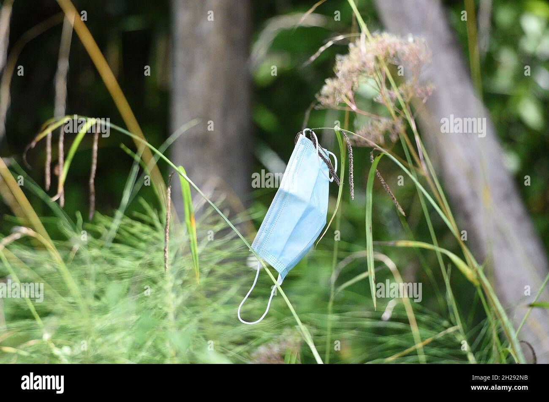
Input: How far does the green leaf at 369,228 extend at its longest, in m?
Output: It measures roughly 0.180 metres.
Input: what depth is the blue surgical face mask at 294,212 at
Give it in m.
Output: 0.965 metres or so.
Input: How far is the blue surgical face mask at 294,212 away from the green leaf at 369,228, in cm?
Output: It comes to 13.1 centimetres.
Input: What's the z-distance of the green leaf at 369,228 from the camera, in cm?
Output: Looks like 86.8 centimetres.
